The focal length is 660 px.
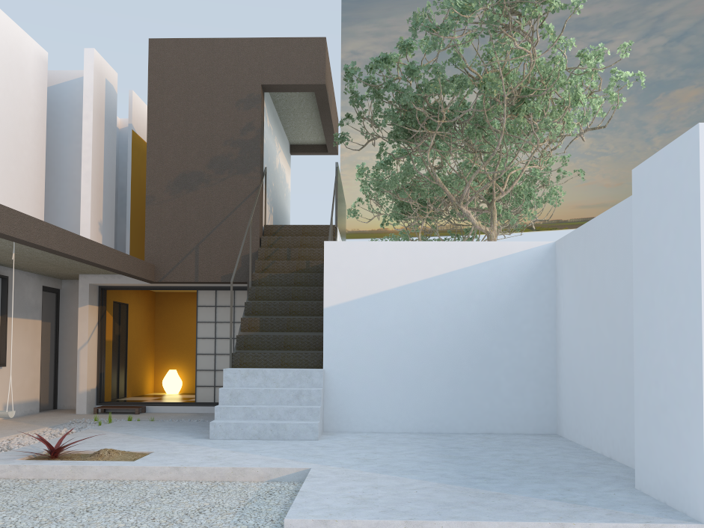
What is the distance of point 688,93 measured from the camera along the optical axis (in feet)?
63.2

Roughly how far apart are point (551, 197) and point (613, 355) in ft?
32.8

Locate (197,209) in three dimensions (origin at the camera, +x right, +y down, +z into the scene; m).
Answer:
(-2.35, -0.83, 10.18)

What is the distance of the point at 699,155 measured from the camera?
3.79 metres

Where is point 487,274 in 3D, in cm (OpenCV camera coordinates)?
(159, 13, 776)

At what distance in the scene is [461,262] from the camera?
780cm

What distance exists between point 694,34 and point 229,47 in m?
15.0

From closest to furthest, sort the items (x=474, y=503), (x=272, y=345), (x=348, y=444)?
1. (x=474, y=503)
2. (x=348, y=444)
3. (x=272, y=345)

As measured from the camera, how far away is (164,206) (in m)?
10.2

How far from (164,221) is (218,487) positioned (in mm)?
6018

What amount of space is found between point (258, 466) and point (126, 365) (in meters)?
7.40

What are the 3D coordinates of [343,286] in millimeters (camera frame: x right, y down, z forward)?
(-106, 272, 7800)

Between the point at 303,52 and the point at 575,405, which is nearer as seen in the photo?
the point at 575,405

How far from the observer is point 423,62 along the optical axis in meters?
22.8

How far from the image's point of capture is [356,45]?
23.4 m

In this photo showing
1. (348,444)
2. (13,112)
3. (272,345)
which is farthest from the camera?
(13,112)

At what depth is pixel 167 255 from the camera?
10.1 m

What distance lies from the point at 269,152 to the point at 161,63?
2.09m

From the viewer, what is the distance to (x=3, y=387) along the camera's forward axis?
368 inches

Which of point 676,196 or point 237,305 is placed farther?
point 237,305

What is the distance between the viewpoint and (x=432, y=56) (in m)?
22.8

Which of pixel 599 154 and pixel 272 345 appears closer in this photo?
pixel 272 345

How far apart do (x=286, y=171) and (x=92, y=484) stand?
29.4ft
